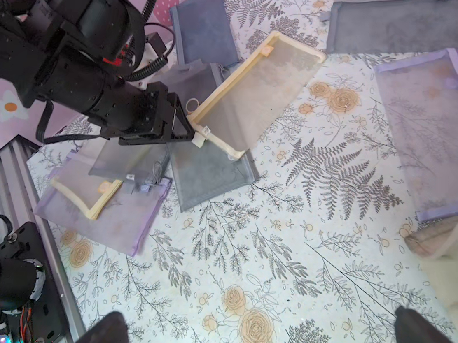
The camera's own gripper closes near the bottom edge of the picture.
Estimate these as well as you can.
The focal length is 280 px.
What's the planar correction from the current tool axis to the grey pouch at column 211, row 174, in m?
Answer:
left: 0.076, down: 0.102
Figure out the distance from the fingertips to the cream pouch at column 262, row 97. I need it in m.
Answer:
0.398
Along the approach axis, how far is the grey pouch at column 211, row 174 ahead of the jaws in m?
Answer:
0.311
